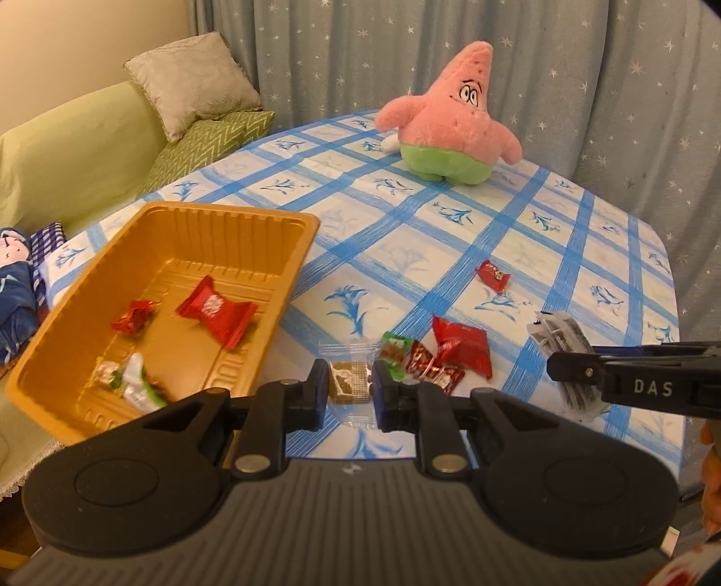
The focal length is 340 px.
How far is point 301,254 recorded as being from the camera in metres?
0.277

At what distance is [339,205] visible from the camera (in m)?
0.457

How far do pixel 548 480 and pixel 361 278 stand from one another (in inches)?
12.23

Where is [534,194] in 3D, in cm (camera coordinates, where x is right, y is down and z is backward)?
(33.5, -16.7, -53.4)

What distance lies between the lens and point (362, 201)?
466 mm

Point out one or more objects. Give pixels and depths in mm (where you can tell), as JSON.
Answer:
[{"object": "bench", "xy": [451, 244], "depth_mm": 404}, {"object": "red sweet", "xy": [216, 311], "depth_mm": 276}, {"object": "clear wrapper", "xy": [347, 383]}]

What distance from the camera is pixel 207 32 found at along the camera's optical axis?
105.3 centimetres

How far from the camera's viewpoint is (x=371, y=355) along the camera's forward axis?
286mm

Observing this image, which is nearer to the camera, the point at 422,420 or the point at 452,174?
the point at 422,420

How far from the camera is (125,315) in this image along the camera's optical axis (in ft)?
0.886

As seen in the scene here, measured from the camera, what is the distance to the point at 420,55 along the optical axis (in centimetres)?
70.2

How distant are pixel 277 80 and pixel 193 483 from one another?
1326 mm

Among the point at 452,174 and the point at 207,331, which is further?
the point at 452,174

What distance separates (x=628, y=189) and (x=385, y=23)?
74.8 centimetres

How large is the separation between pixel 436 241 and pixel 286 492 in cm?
38.6

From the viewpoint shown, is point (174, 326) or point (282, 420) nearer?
point (282, 420)

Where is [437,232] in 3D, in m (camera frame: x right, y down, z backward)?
(0.110, -0.068, -0.419)

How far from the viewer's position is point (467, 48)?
406 millimetres
